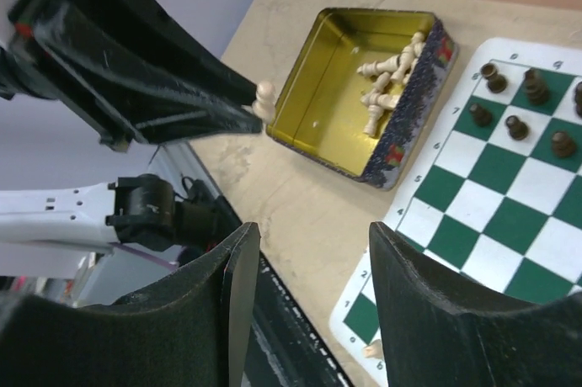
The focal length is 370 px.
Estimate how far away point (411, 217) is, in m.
0.354
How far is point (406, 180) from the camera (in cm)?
36.7
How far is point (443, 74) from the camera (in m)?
0.360
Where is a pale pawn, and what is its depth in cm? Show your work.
Location: (262, 107)
Opposite edges: (263, 81), (263, 121)
Span in pixels = 121 - 81 = 40 px
Actual span ≈ 2.6 cm
Depth = focal length × actual span / span in pixels = 370 × 2.6 / 40 = 24.1 cm
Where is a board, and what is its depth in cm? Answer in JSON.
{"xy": [547, 229], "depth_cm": 27.8}
